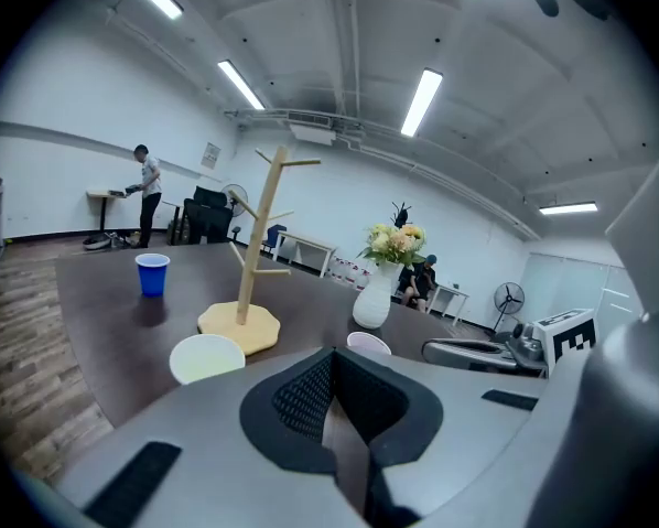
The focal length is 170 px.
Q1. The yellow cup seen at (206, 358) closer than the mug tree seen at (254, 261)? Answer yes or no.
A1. Yes.

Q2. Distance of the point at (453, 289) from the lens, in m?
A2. 2.853 metres.

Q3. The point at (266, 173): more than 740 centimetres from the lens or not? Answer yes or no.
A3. No.

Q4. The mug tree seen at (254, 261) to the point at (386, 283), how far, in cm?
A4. 33.5 centimetres.

